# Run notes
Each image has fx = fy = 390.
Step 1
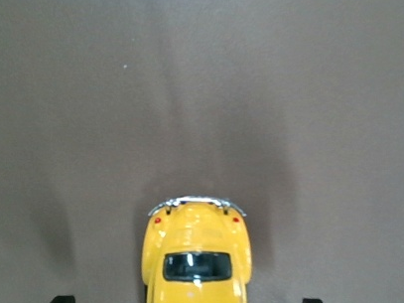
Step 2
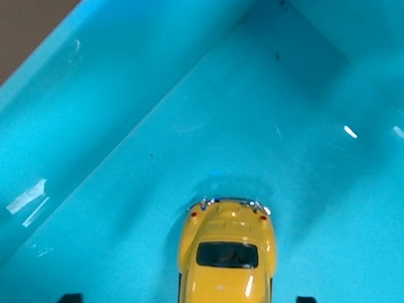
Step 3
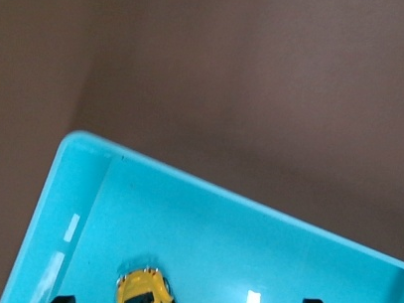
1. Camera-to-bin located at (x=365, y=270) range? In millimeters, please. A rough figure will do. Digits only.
352
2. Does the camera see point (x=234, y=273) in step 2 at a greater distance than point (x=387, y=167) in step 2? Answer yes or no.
No.
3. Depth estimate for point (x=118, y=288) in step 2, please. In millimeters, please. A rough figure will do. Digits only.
201
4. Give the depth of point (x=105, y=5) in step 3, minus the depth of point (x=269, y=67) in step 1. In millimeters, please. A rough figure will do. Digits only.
184
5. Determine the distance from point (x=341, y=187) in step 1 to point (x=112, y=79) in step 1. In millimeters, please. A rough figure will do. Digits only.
118
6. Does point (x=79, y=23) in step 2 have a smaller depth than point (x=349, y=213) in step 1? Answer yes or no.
Yes.
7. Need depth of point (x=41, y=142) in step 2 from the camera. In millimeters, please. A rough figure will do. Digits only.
132
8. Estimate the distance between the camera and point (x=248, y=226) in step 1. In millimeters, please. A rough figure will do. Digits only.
181
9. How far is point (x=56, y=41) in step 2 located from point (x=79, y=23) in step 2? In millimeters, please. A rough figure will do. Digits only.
8
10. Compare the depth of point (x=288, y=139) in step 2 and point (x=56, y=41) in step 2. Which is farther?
point (x=288, y=139) in step 2
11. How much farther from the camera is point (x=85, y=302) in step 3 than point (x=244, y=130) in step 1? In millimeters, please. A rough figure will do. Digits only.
181
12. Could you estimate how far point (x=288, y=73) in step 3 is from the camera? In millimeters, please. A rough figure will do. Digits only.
356
